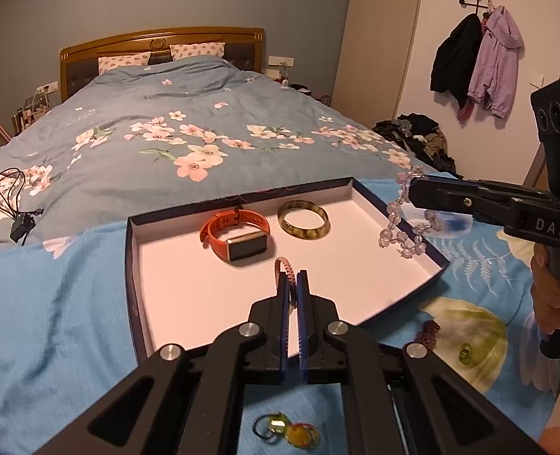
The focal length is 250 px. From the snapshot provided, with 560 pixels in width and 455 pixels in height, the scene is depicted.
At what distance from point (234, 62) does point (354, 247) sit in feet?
6.787

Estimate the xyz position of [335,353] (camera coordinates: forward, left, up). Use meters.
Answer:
(0.072, -0.017, -0.040)

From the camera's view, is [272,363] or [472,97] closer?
[272,363]

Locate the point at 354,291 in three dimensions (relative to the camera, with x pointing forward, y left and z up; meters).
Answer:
(0.235, -0.072, -0.062)

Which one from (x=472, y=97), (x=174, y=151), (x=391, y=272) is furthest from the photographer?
(x=472, y=97)

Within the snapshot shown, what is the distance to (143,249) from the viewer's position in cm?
24.3

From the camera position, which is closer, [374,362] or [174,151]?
[374,362]

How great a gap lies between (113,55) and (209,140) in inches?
67.34

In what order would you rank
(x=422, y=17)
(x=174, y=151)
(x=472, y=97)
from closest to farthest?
(x=174, y=151), (x=472, y=97), (x=422, y=17)

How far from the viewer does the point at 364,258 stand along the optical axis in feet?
0.889

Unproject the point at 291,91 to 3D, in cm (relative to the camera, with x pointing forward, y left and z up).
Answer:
(130.5, -6.3, 77.3)

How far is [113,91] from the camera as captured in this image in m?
1.082

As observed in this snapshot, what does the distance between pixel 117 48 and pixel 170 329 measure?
2187 mm

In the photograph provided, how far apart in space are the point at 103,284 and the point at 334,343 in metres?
0.226

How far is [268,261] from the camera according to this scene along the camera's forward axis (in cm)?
25.4

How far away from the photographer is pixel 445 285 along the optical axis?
245 mm

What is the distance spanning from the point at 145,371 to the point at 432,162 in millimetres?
1675

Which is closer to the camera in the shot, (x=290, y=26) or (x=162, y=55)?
(x=162, y=55)

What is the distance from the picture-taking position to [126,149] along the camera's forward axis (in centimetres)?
47.7

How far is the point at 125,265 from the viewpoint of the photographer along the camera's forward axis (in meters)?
0.187

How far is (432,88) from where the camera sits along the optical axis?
1306 millimetres

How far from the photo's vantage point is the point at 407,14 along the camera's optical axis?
4.174 ft

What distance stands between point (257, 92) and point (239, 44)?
2.962 feet
